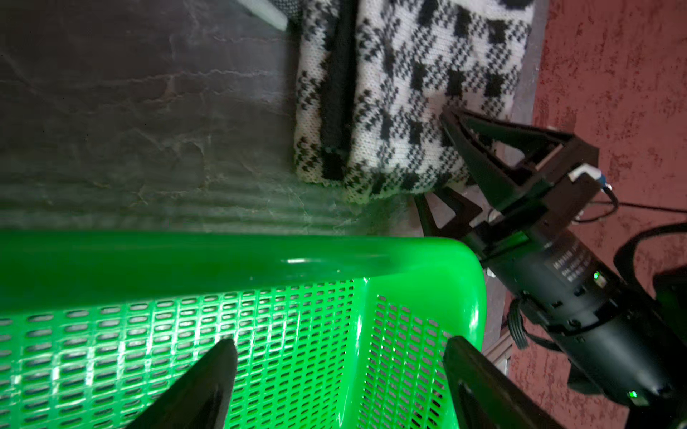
How far are the pincers' tips from the basket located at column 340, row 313? I need it in millimetres. 116
